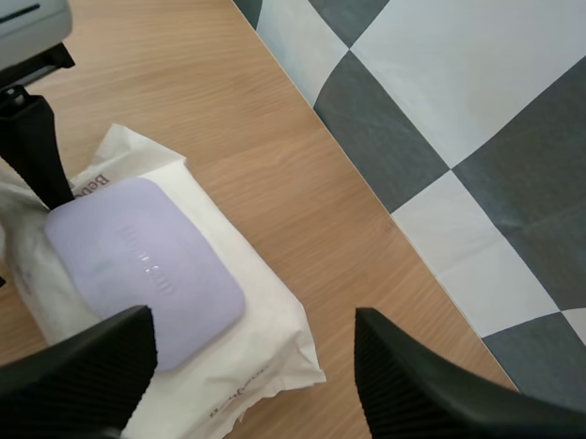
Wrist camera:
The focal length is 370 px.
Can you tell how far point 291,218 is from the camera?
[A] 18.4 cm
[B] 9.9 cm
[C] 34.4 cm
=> C
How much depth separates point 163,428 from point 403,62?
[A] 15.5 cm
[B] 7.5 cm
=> A
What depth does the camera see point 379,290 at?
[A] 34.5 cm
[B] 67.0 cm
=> A
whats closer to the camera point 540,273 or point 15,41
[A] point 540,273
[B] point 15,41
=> B
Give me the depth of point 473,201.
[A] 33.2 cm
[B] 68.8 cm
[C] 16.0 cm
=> A
